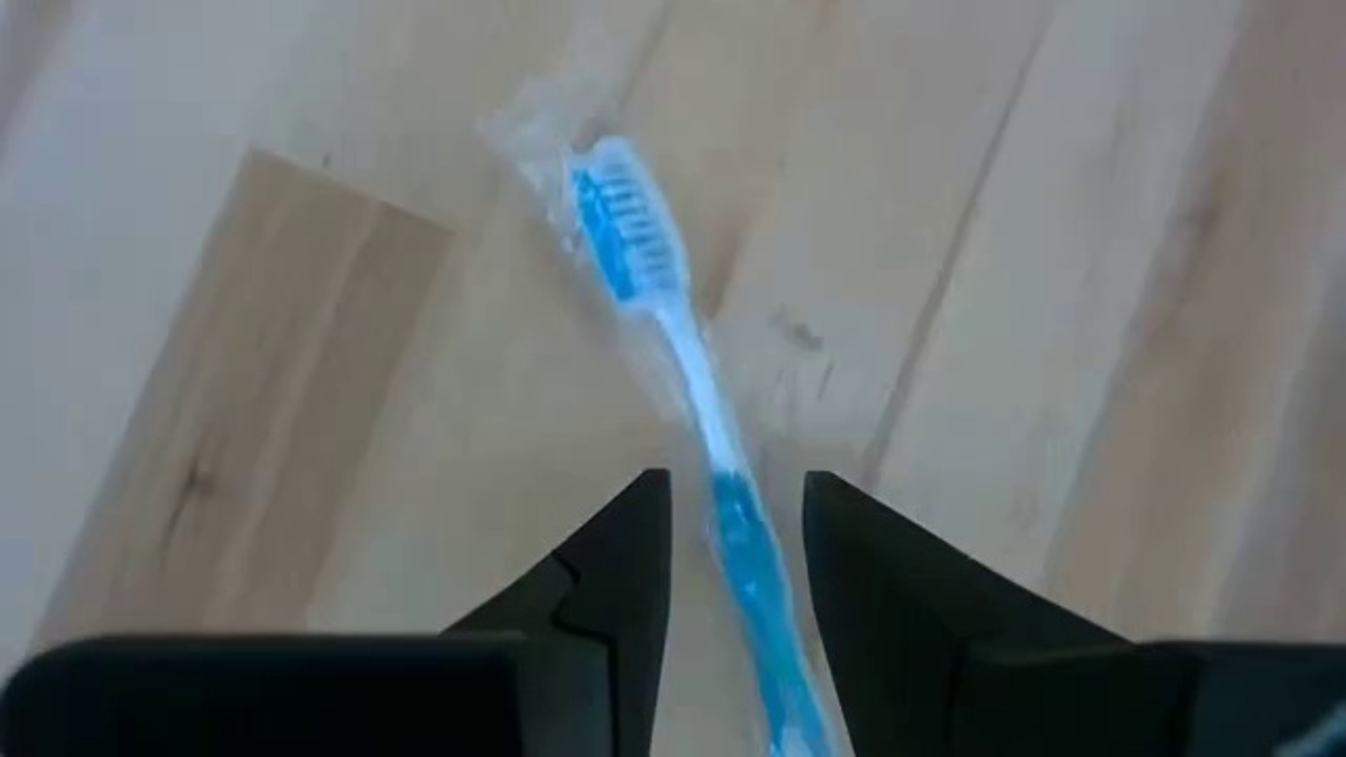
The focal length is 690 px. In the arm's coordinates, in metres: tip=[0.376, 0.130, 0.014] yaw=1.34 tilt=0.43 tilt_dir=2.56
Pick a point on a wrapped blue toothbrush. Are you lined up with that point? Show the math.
Wrapped blue toothbrush: pixel (671, 360)
Where the gripper would land: (708, 481)
Gap right in the image ≈ -0.006 m
Gap up in the image ≈ 0.023 m
Image right, in the arm's axes = (cos(yaw), sin(yaw)) = (cos(1.34), sin(1.34)) = (0.229, 0.973)
Image up, in the arm's axes = (-sin(yaw), cos(yaw)) = (-0.973, 0.229)
Move = gap right · image right + gap up · image up = -0.006 · (0.229, 0.973) + 0.023 · (-0.973, 0.229) = (-0.024, -0.001) m
New position = tip + move = (0.376, 0.130) + (-0.024, -0.001) = (0.352, 0.129) m
Length of the move = √((-0.024)² + (-0.001)²) = 0.024 m
Lined up (within 0.02 m)? 0.024 ≥ 0.02, so no
